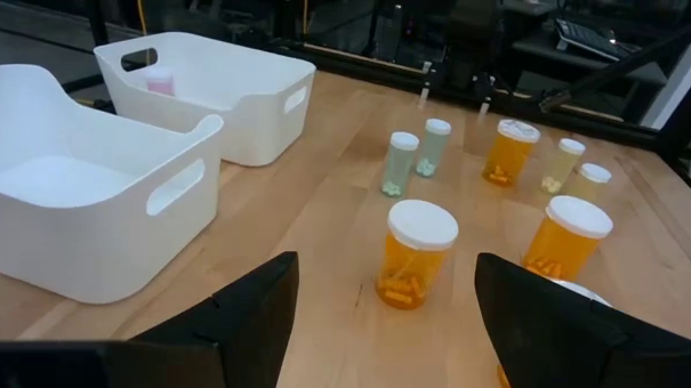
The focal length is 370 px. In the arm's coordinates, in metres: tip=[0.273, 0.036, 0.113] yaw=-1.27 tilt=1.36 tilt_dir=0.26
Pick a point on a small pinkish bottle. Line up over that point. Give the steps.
Small pinkish bottle: pixel (158, 74)
Spot straight below the gripper: below the picture
Offset right in the picture ~ -0.204 m
Offset up in the picture ~ 0.310 m
Picture right, in the arm's axes = (cos(yaw), sin(yaw)) = (cos(-1.27), sin(-1.27)) = (0.296, -0.955)
Picture up, in the arm's axes = (-sin(yaw), cos(yaw)) = (0.955, 0.296)
Move = offset right * picture right + offset up * picture up = -0.204 * (0.296, -0.955) + 0.310 * (0.955, 0.296) = (0.236, 0.287) m
Goal = tip + move = (0.273, 0.036) + (0.236, 0.287) = (0.509, 0.323) m
Length of the move = sqrt(0.236**2 + 0.287**2) = 0.372 m
Lined up to begin with (within 0.02 m)? 0.372 >= 0.02, so no
